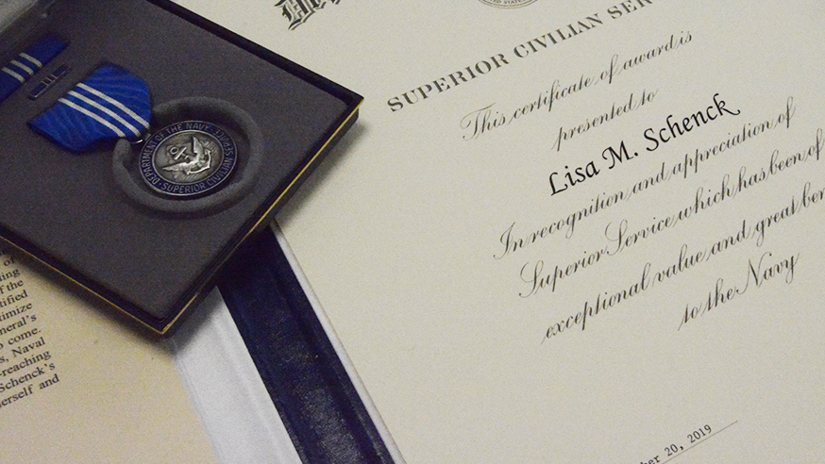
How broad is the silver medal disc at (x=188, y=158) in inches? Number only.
1.2
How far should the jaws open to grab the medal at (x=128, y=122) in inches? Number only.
1.3
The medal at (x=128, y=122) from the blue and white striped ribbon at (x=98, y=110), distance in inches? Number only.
0.4
